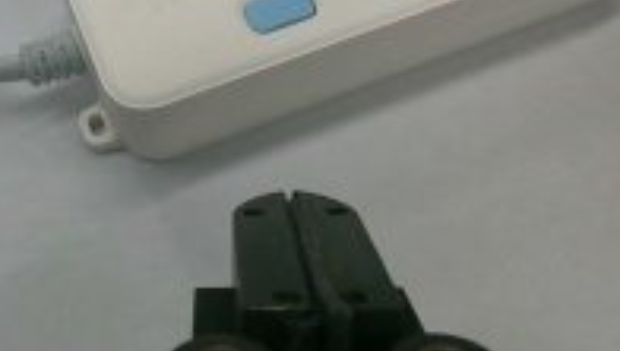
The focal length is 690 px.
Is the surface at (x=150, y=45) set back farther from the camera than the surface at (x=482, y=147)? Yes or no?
No.
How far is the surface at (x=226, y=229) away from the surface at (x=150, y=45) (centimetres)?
5.2 cm.
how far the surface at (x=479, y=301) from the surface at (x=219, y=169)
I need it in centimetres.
7.8 cm.
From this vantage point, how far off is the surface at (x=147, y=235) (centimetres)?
18.2 cm.
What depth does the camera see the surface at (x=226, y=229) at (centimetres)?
18.5 cm.
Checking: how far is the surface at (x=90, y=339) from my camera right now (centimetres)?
16.8 cm.
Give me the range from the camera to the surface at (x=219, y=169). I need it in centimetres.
19.3 cm.
